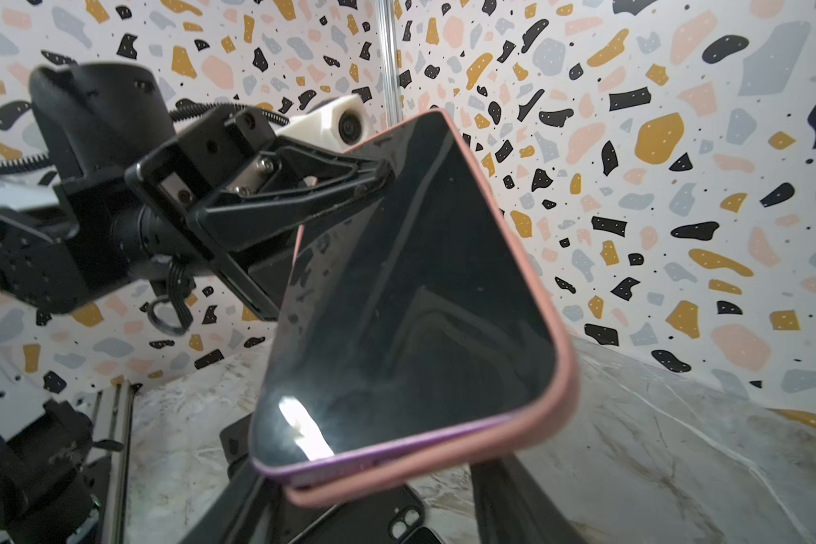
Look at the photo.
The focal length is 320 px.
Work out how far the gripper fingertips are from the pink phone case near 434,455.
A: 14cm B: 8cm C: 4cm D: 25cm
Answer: C
